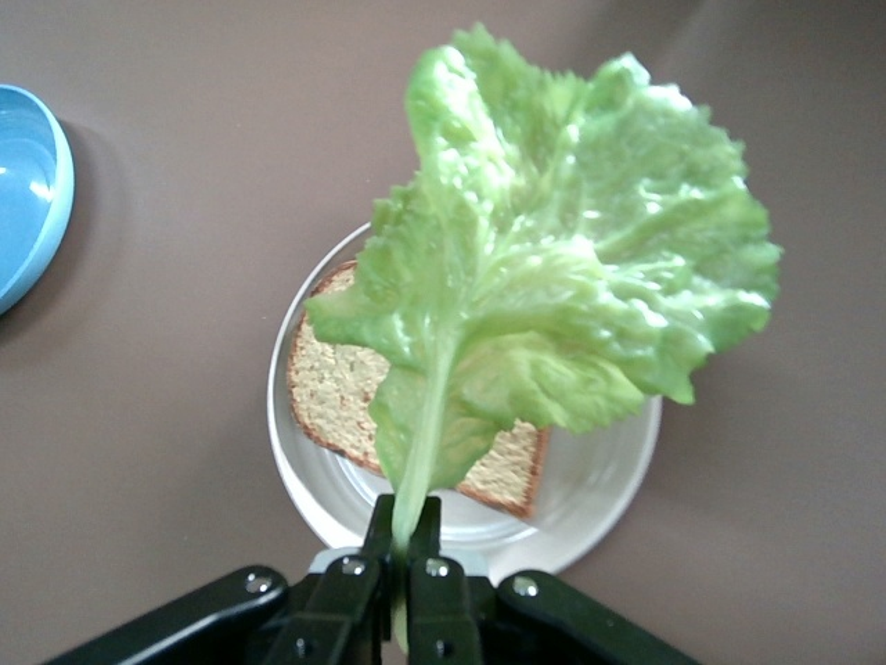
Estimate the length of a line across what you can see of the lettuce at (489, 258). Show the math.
Physical size ≈ 12.0 cm
Edges: (326, 340), (729, 140)
Size in the image = √((729 − 326)² + (340 − 140)²) = 450 px
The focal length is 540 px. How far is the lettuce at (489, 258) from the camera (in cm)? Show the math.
Distance = focal length × physical size / size in the image = 540 × 12.0 / 450 = 14.4 cm
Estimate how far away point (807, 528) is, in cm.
23.5
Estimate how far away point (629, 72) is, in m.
0.136
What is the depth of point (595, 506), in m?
0.240
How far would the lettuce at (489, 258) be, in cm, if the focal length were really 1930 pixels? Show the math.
Distance = focal length × physical size / size in the image = 1930 × 12.0 / 450 = 51.5 cm
